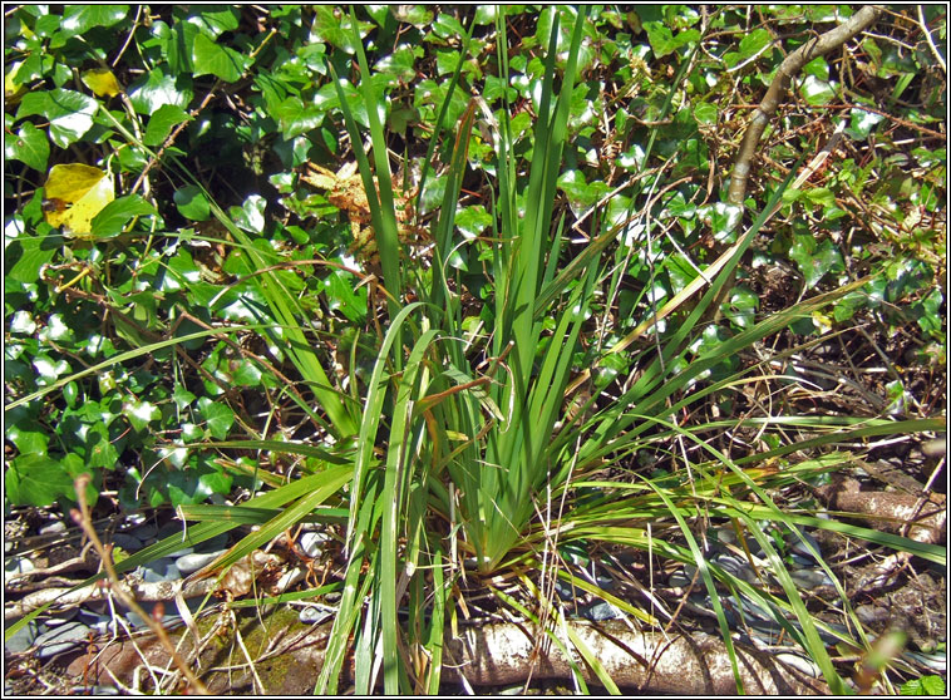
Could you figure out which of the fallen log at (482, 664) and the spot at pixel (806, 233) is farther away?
Probably the spot at pixel (806, 233).

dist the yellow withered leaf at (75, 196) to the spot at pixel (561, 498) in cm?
My estimate is 55.9 cm.

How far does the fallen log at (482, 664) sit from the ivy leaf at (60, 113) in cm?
roughly 65.9 cm

